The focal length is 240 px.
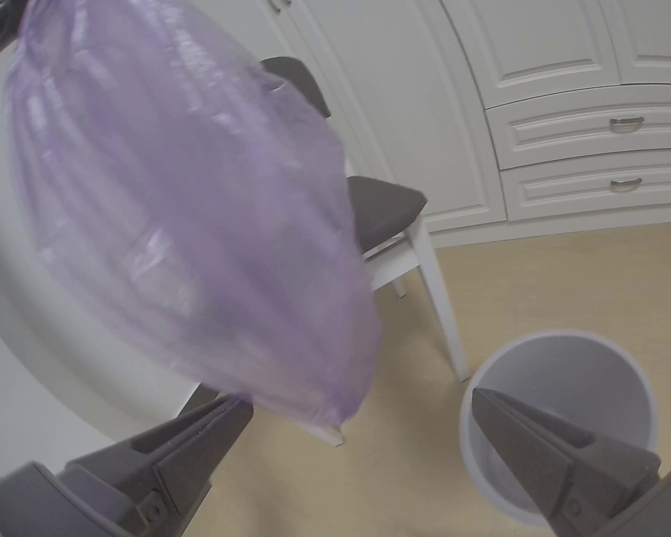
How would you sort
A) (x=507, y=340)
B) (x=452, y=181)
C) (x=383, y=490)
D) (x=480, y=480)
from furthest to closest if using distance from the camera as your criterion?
(x=452, y=181)
(x=507, y=340)
(x=383, y=490)
(x=480, y=480)

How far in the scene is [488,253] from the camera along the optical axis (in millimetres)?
727

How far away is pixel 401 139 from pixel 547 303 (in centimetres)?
63.3

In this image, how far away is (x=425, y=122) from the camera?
23.97 inches

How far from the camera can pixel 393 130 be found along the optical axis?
67.0 cm

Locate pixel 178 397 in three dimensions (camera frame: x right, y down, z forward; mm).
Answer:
(-613, 484, 762)

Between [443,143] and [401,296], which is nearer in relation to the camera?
[443,143]

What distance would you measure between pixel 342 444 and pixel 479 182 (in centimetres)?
82.8

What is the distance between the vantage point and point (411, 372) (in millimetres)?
553

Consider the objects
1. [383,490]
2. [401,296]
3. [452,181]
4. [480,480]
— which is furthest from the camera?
[401,296]

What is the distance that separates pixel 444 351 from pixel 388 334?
18.7 centimetres

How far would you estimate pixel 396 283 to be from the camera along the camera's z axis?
772 millimetres

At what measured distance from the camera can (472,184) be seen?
0.660 metres

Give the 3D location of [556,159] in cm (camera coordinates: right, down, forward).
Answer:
(60.6, -31.3, 46.6)

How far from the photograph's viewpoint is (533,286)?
0.531m

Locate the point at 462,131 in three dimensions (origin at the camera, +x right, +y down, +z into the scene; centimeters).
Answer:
(35.4, -39.6, 57.0)

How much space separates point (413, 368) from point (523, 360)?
337 mm

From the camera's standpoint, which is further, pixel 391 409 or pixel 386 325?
pixel 386 325

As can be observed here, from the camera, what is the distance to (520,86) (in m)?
0.409

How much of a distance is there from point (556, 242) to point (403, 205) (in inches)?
27.92

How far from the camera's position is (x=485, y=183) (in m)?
0.633

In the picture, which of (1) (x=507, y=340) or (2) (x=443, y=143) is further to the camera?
(2) (x=443, y=143)

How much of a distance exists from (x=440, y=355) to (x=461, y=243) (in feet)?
1.562
